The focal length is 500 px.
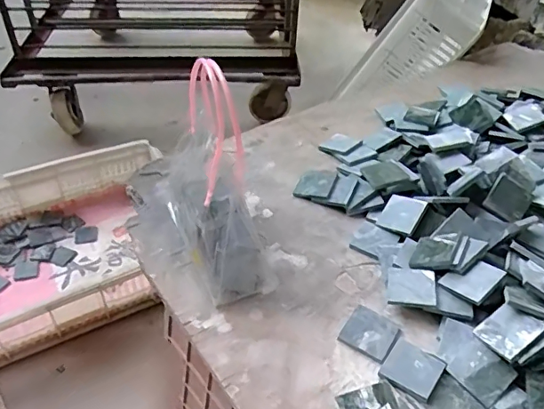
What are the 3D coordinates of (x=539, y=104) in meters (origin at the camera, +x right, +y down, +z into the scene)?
(0.405, -0.152, 0.759)

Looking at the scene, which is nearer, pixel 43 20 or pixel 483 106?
pixel 483 106

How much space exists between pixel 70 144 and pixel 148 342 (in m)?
0.54

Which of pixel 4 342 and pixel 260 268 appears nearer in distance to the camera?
pixel 260 268

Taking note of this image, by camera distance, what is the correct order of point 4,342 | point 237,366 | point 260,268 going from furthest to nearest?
point 4,342
point 260,268
point 237,366

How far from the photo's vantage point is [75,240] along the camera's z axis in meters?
1.08

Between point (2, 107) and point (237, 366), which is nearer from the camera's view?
point (237, 366)

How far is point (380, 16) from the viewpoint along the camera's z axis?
1506 millimetres

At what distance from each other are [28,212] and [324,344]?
2.647ft

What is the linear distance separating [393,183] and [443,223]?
3.12 inches

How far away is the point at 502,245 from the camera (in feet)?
1.79

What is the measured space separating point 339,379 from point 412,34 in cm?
70.9

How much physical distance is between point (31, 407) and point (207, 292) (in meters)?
0.65

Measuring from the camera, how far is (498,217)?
59.8 cm

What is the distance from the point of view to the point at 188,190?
0.56m

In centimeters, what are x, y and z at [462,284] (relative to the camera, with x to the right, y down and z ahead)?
(19.7, 8.2, 51.7)

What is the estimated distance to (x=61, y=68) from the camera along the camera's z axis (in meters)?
1.10

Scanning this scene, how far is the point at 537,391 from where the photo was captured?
1.458ft

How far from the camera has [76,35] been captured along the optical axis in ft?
4.26

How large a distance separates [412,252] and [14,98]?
1055mm

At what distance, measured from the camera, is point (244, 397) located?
45.9 cm

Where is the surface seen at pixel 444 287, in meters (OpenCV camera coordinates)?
(0.180, 0.087, 0.525)

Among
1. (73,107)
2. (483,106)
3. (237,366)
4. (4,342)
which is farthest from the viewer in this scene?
(73,107)
